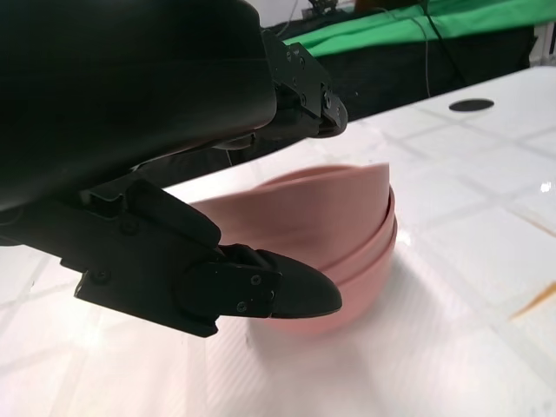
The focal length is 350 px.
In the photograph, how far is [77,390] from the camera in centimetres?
22.5

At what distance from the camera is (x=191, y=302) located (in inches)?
3.71

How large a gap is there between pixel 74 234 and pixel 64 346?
24.7 cm

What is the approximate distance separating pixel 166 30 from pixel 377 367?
19.1cm

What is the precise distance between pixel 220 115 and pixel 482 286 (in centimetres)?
21.9

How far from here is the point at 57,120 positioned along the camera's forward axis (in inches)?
2.16

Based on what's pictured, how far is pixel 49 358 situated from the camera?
25.7cm

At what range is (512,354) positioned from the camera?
0.590 ft

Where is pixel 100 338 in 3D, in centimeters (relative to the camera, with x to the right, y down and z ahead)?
(-14.0, 10.0, 26.3)

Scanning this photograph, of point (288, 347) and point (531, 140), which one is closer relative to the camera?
point (288, 347)

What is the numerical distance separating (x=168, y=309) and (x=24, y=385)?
9.15 inches

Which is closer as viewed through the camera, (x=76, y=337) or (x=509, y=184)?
(x=76, y=337)

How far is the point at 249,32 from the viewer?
0.076 metres

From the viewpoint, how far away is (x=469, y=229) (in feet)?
0.895

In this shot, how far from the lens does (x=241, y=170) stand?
49.2cm

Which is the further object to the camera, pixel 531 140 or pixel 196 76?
pixel 531 140

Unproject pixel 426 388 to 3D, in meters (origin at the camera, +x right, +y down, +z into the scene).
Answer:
(0.074, 0.092, 0.175)

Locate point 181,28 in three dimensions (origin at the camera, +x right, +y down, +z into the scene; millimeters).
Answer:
(-20, -35, 66)

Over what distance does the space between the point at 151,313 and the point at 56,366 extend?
0.734 feet

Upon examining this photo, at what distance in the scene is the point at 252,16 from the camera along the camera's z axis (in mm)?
77

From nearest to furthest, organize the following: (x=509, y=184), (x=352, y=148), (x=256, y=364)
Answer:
(x=256, y=364), (x=509, y=184), (x=352, y=148)

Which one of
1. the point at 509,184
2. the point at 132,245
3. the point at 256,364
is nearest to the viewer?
the point at 132,245

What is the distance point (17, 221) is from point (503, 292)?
0.246 metres
